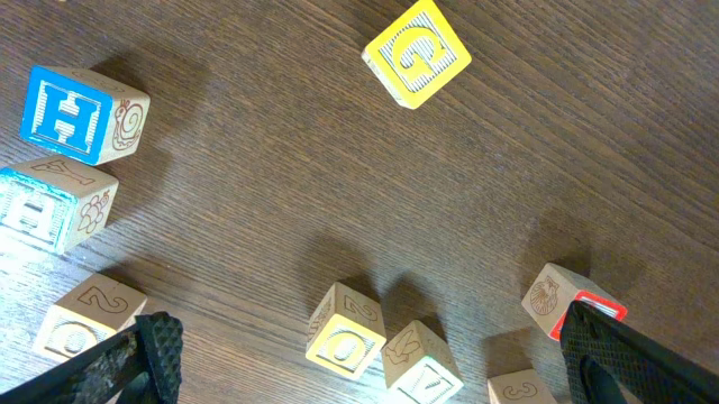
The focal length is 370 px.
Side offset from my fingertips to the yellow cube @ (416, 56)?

Roughly 0.9 in right for the yellow cube @ (416, 56).

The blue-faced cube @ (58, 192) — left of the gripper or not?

yep

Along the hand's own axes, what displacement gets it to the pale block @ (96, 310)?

The TCP reaches the pale block @ (96, 310) after a tool-frame translation of 4.9 in left, 2.0 in down and 2.4 in forward.

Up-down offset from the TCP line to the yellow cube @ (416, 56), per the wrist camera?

2.4 in up in the wrist view.

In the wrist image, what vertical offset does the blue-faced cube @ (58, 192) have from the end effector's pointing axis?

0.4 in up in the tool frame.

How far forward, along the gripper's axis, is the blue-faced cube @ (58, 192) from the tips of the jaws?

That'd be 2.5 in.

